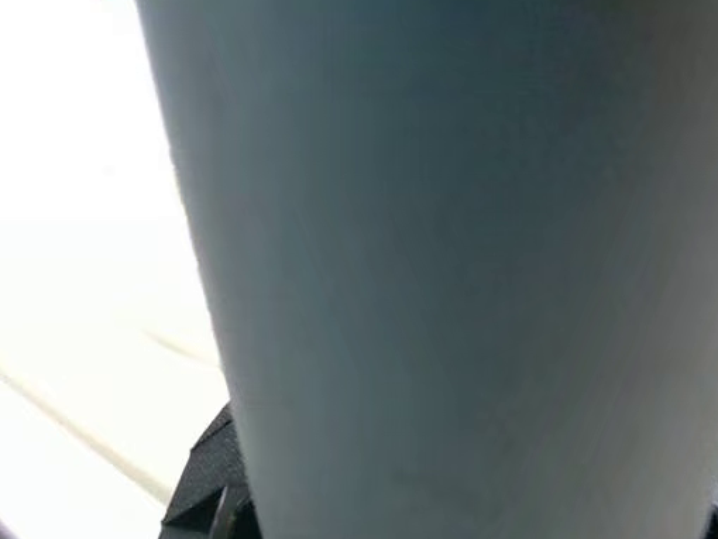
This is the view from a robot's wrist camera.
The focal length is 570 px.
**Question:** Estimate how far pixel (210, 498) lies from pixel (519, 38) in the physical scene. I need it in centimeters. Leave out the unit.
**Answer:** 5.9

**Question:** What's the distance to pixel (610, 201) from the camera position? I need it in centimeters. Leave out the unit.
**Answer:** 4.2

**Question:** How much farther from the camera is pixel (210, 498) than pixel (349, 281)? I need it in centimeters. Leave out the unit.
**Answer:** 2.0

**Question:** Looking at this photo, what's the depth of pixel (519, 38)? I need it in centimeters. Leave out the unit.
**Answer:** 3.8

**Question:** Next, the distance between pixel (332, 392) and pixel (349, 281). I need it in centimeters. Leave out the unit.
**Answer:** 1.2

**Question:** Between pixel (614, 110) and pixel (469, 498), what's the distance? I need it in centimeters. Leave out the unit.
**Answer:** 3.7

